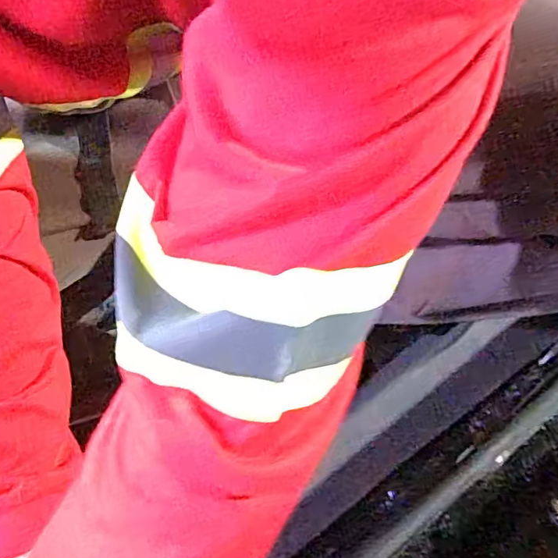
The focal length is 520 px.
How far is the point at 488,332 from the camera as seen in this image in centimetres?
46.0

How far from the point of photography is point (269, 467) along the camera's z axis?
0.167 meters

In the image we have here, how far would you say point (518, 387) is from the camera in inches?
18.74

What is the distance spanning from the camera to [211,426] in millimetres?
155

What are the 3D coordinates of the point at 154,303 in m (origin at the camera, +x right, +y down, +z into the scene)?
(-0.039, 0.007, 0.157)

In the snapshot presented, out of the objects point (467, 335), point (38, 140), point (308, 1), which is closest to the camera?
point (308, 1)

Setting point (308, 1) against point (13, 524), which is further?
point (13, 524)

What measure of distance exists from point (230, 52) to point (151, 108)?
0.245 m

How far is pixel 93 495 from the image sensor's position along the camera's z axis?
0.565ft

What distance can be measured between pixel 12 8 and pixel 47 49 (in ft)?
0.095

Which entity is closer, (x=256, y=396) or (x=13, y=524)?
(x=256, y=396)

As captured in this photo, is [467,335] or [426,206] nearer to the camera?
[426,206]

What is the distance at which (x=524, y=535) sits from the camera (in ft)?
1.305

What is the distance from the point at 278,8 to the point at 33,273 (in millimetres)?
269

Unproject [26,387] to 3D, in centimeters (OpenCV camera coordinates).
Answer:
(-16.6, 7.0, 33.3)

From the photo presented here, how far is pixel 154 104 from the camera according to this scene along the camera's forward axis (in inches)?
14.20

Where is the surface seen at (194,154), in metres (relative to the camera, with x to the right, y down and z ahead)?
(-0.025, -0.037, 0.148)

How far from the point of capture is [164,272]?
16.4 cm

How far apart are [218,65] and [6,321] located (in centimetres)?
25.5

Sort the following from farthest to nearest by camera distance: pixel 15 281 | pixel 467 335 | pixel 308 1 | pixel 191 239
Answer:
pixel 467 335
pixel 15 281
pixel 191 239
pixel 308 1

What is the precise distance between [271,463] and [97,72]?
23.7 centimetres

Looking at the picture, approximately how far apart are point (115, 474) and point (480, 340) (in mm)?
368

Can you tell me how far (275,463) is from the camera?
16.7 cm
